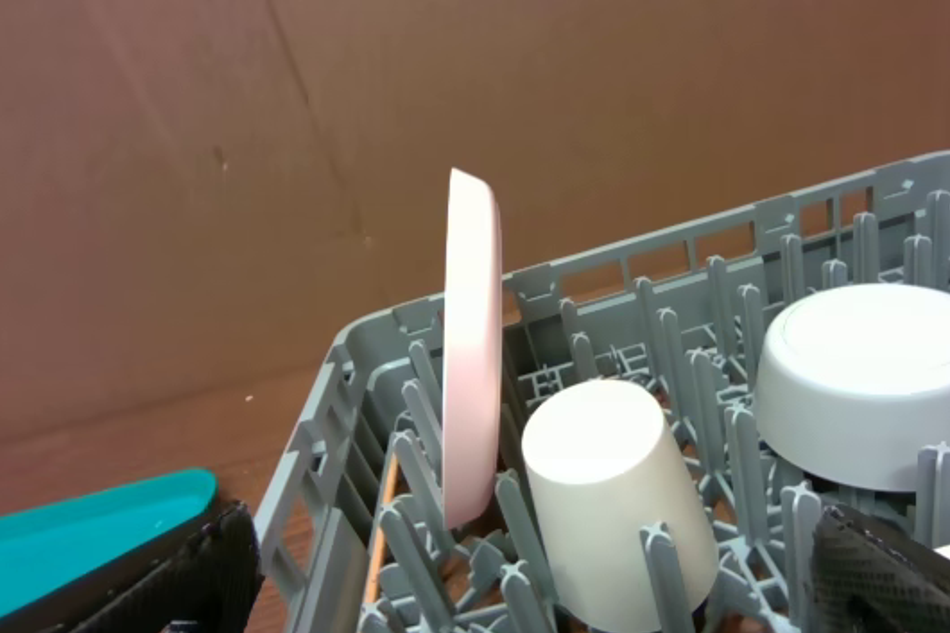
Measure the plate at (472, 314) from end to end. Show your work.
Real size ≈ 14.8 cm
Endpoints: (472, 176), (472, 519)
Size in the image = 519 − 176 = 343 px
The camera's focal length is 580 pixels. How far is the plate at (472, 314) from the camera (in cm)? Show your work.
Depth = focal length × real size ÷ size in the image = 580 × 14.8 ÷ 343 = 25.0 cm
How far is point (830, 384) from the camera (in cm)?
24.9
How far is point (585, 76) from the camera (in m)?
0.54
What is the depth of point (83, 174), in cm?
55.1
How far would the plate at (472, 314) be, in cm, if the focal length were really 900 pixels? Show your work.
Depth = focal length × real size ÷ size in the image = 900 × 14.8 ÷ 343 = 38.8 cm
